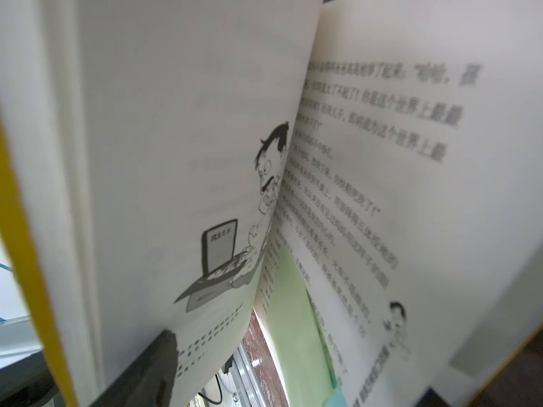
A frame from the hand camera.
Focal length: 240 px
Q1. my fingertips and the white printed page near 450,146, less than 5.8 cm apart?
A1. no

